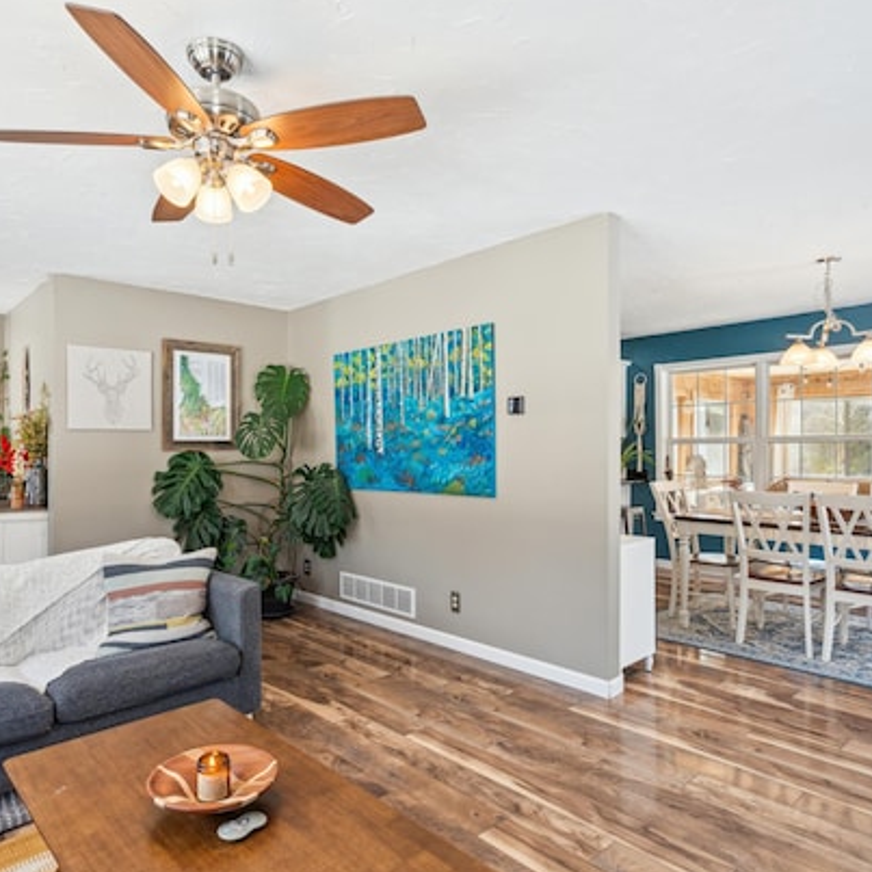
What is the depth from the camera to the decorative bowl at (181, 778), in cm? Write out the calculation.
Opposite edges: (145, 783), (277, 775)
Real size parallel to the image plane ≈ 31.2 cm
Apparent size = √((277 - 145)² + (783 - 775)²) = 132 px
Focal length ≈ 650 px
Depth = focal length × real size / apparent size = 650 × 31.2 / 132 = 153.6 cm
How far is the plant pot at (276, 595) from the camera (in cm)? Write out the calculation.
Opposite edges: (278, 571), (278, 619)
Real size parallel to the image plane ≈ 36.7 cm
Apparent size = 619 - 571 = 48 px
Depth = focal length × real size / apparent size = 650 × 36.7 / 48 = 497.0 cm
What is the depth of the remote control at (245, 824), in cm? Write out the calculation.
Opposite edges: (217, 837), (267, 815)
Real size parallel to the image plane ≈ 11.9 cm
Apparent size = √((267 - 217)² + (837 - 815)²) = 55 px
Depth = focal length × real size / apparent size = 650 × 11.9 / 55 = 140.6 cm
